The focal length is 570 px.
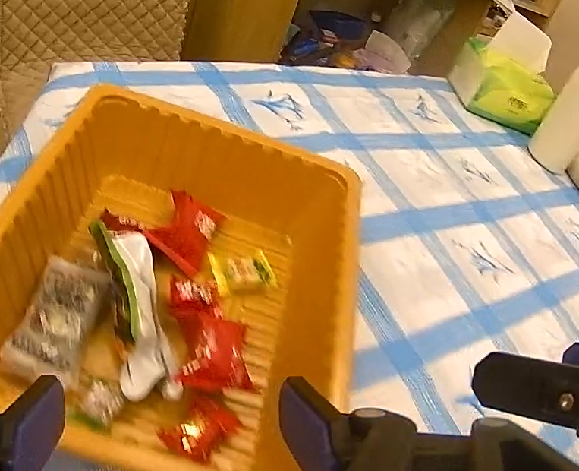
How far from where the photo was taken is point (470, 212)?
0.586 meters

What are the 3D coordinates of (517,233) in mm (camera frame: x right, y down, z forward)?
(256, -3, 597)

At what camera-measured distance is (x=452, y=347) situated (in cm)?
43.7

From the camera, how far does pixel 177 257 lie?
37.7cm

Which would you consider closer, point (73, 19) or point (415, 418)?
point (415, 418)

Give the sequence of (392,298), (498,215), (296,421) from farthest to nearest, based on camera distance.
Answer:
(498,215), (392,298), (296,421)

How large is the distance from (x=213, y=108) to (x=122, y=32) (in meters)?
0.708

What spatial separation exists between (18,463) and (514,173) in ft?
2.338

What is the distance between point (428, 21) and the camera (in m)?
1.446

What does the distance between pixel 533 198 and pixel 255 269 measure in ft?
1.434

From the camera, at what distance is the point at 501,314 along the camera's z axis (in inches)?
19.32

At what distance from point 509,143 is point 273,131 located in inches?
15.30

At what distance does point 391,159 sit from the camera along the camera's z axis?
60.1 cm

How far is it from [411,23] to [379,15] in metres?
0.152

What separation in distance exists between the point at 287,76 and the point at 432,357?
374 millimetres

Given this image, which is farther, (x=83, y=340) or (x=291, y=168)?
(x=291, y=168)

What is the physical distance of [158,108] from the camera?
406mm

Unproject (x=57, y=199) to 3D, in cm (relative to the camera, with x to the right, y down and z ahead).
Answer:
(-14.8, -2.4, 34.2)

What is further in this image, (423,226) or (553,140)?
(553,140)

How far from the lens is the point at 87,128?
1.235 ft

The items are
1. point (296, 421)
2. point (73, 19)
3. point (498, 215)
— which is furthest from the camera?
point (73, 19)

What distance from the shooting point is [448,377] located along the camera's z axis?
1.358 ft

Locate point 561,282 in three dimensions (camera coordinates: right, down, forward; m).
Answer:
(0.300, 0.048, 0.565)
